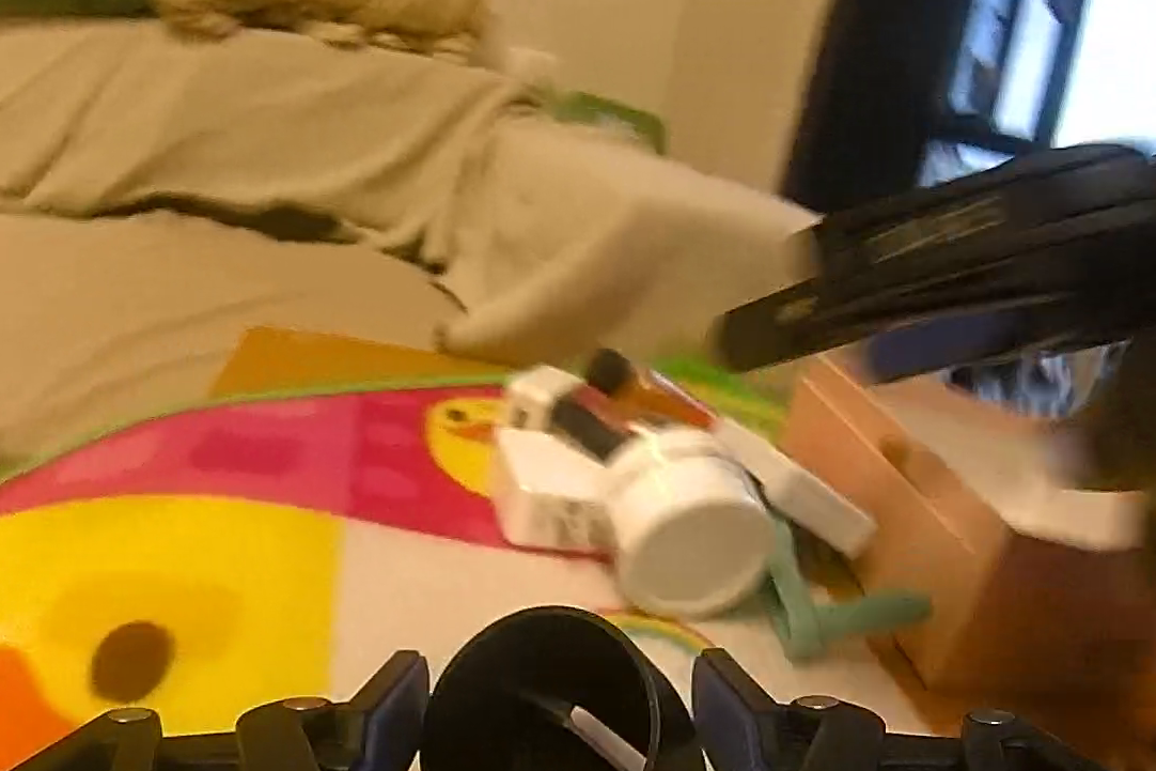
The white jar is approximately 5.2 cm in width.
The estimated depth of the white jar from the camera is 25.4 cm.
